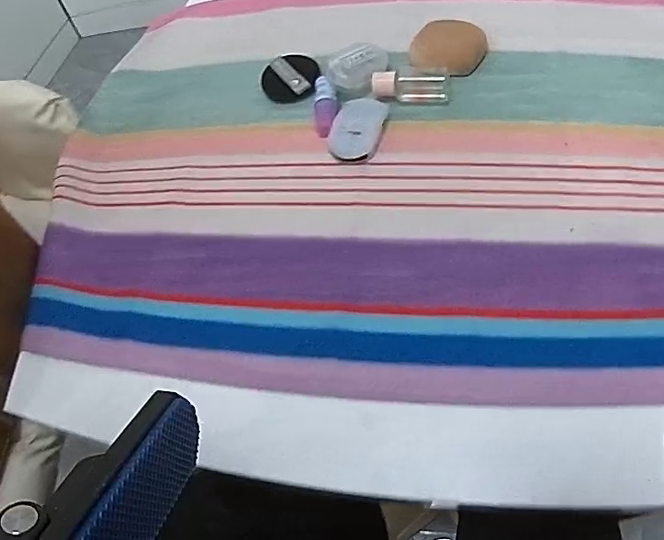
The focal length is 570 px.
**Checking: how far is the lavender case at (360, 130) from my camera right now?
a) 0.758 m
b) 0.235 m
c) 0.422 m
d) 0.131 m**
c

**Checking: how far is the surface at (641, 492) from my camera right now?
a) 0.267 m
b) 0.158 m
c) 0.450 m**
a

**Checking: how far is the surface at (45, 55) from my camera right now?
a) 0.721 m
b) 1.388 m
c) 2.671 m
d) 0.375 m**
b

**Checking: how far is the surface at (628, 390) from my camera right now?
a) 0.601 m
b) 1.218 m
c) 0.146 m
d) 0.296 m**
d

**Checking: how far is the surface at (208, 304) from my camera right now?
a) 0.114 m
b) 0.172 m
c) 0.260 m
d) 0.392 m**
d

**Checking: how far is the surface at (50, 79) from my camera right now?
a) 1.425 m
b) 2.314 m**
a

